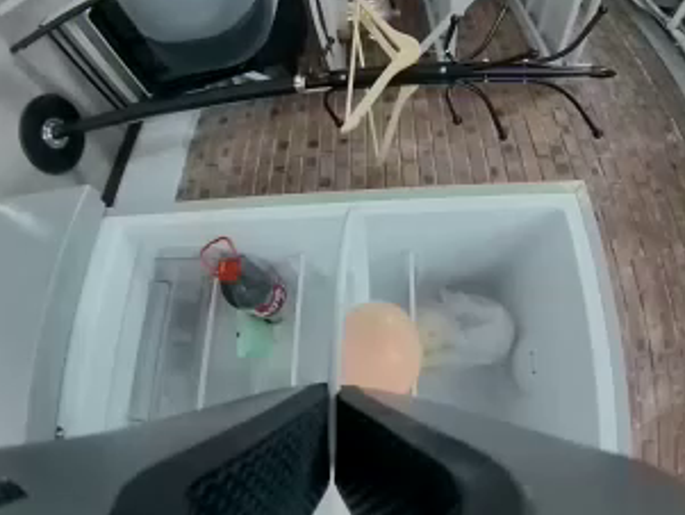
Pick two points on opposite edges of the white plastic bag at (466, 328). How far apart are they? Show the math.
Physical size ≈ 14.1 cm
Endpoints: (466, 292), (466, 365)
Apparent size = 365 − 292 = 73 px
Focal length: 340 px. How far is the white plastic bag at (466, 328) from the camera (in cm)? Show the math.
Depth = focal length × physical size / apparent size = 340 × 14.1 / 73 = 65.7 cm
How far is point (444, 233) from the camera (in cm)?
54.6
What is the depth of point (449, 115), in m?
1.260
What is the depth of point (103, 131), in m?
1.293
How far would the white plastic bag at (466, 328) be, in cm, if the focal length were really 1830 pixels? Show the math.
Depth = focal length × physical size / apparent size = 1830 × 14.1 / 73 = 353.5 cm
